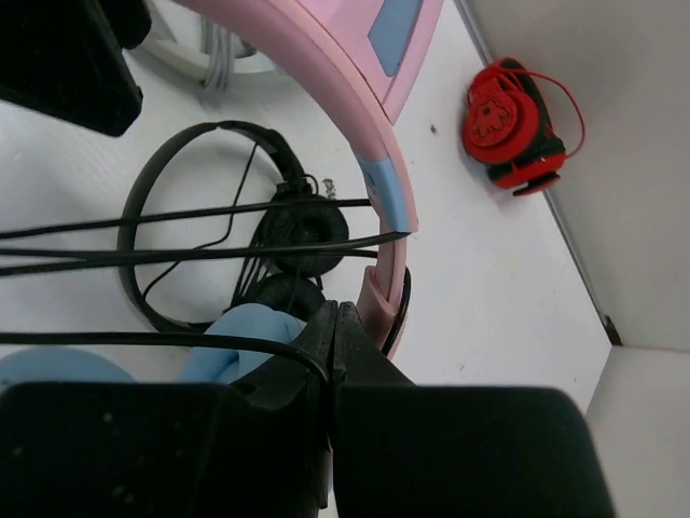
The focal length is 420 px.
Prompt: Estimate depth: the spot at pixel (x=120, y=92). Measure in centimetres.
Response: It's roughly 9.1cm from the lens.

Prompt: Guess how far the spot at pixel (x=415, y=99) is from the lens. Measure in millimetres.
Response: 471mm or so.

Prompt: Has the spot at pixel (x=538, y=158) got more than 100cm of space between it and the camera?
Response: no

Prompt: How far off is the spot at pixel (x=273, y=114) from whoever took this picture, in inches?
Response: 14.3in or so.

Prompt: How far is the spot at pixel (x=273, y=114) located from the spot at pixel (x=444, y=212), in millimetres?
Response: That's roughly 228mm.

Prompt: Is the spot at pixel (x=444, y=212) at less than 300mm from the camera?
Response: no

